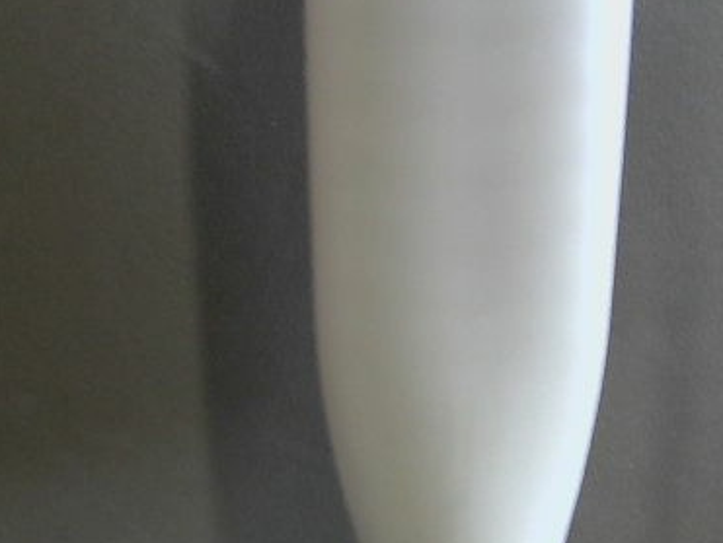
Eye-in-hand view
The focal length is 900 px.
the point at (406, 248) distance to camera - 4.6 in
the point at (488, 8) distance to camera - 4.5 in
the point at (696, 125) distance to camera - 7.3 in
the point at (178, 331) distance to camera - 7.5 in
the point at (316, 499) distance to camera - 7.7 in
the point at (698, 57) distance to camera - 7.3 in
